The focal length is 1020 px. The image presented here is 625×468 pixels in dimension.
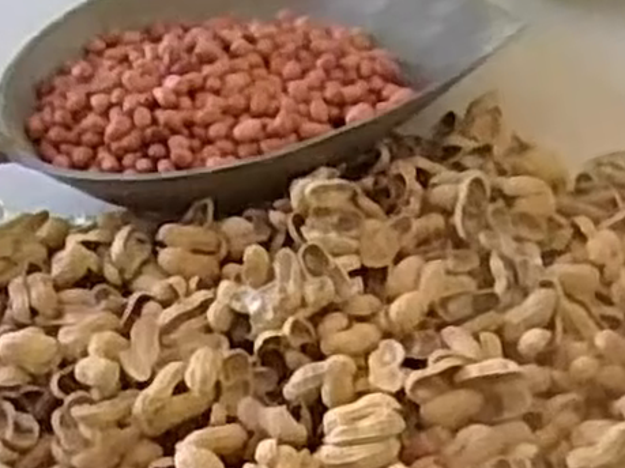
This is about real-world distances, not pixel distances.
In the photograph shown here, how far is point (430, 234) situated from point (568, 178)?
82mm

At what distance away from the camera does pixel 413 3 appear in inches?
20.96

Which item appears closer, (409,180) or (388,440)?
(388,440)

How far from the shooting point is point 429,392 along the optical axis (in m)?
0.351

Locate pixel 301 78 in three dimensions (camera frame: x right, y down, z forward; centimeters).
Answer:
(-0.5, -7.5, 48.7)

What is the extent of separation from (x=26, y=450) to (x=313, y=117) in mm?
196

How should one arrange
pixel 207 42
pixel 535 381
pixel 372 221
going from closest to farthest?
pixel 535 381 < pixel 372 221 < pixel 207 42

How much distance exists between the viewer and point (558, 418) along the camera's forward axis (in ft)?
1.148

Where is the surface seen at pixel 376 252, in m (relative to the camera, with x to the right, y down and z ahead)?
(0.026, 0.007, 0.407)

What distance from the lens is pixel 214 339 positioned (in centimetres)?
38.0

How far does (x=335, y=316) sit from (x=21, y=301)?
129 mm

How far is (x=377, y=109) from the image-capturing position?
1.554 ft

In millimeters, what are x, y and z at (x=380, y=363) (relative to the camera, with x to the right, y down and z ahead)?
(24, 45, 358)

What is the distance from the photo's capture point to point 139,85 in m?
0.480

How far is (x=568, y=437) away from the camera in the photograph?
0.349 m

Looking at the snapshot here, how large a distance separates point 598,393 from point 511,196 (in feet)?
0.330

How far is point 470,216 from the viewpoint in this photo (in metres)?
0.411

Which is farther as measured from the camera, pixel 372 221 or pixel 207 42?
pixel 207 42

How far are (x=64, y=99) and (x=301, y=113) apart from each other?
116mm

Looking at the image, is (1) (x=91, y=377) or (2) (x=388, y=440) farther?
(1) (x=91, y=377)

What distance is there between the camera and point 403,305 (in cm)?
37.2

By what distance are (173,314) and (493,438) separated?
0.127m

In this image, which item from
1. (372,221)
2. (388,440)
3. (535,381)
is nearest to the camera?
(388,440)
